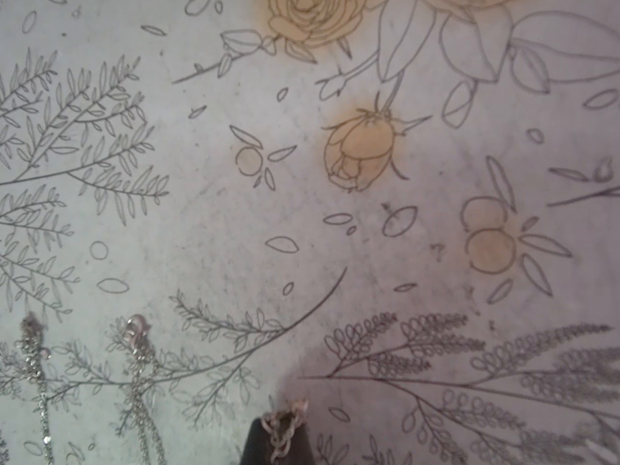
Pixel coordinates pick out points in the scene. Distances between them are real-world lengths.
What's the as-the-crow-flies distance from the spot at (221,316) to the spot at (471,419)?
6.8 cm

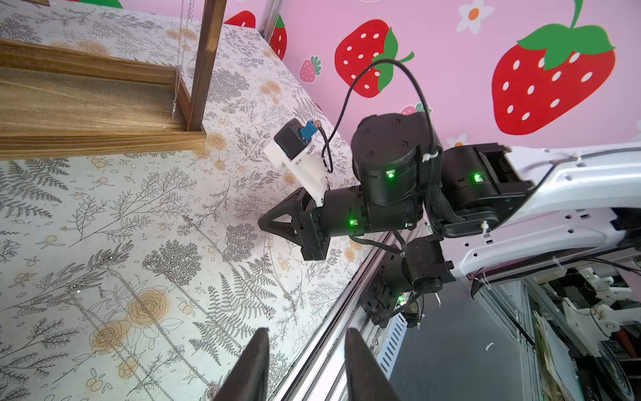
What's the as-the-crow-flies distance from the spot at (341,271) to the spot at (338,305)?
6.0 cm

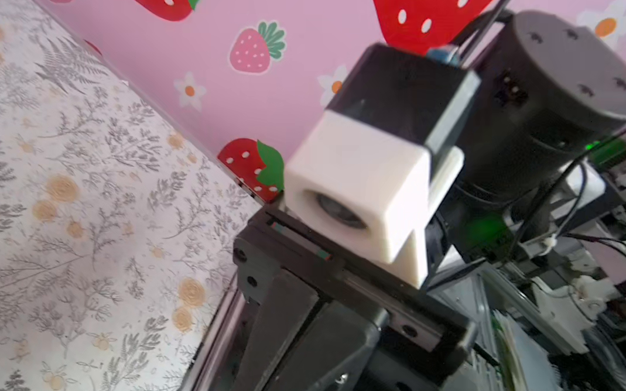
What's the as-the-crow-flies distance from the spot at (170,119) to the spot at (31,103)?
26.9 cm

